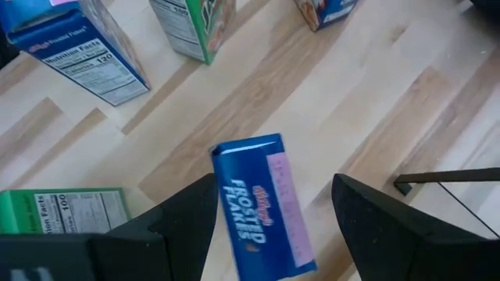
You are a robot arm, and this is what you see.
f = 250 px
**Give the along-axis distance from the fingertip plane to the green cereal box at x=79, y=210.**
Approx. 0.045 meters.

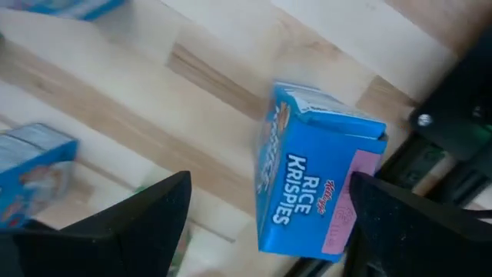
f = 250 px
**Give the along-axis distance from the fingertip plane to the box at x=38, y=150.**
Approx. 0.092 meters.

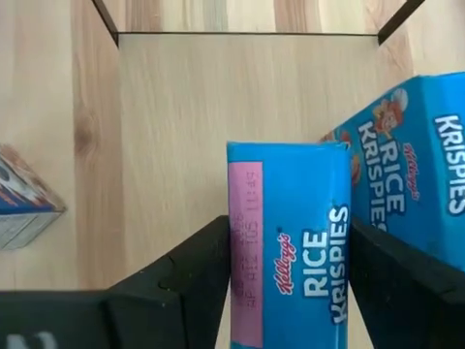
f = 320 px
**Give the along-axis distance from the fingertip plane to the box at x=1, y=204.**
Approx. 0.062 meters.

